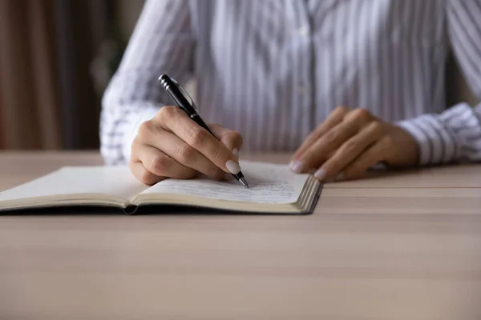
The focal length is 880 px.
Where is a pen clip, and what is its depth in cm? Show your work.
Pixel: (185, 94)
Edge pixels: (171, 77), (198, 111)
Size in the image = sqrt((198 - 171)**2 + (111 - 77)**2) = 43 px
Actual size ~ 4.0 cm
Distance from the camera = focal length * actual size / size in the image = 880 * 4.0 / 43 = 81.9 cm
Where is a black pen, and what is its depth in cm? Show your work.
Pixel: (190, 110)
Edge pixels: (163, 74), (248, 187)
Size in the image = sqrt((248 - 163)**2 + (187 - 74)**2) = 141 px
Actual size ~ 12.5 cm
Distance from the camera = focal length * actual size / size in the image = 880 * 12.5 / 141 = 78.0 cm
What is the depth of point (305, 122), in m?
1.070
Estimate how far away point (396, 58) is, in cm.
106.6
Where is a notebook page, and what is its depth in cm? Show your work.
Pixel: (232, 190)
Edge pixels: (142, 193), (304, 183)
Size in the image = sqrt((304 - 142)**2 + (193 - 183)**2) = 162 px
Actual size ~ 13.3 cm
Distance from the camera = focal length * actual size / size in the image = 880 * 13.3 / 162 = 72.2 cm
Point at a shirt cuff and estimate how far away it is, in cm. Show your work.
Pixel: (135, 127)
Edge pixels: (122, 152), (148, 106)
Size in the image = sqrt((148 - 122)**2 + (152 - 106)**2) = 53 px
Actual size ~ 5.5 cm
Distance from the camera = focal length * actual size / size in the image = 880 * 5.5 / 53 = 91.3 cm
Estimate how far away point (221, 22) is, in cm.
108.6
